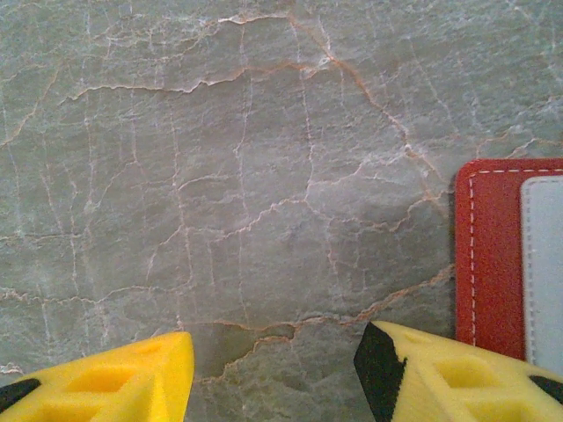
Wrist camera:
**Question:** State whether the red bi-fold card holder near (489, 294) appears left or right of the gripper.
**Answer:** Right

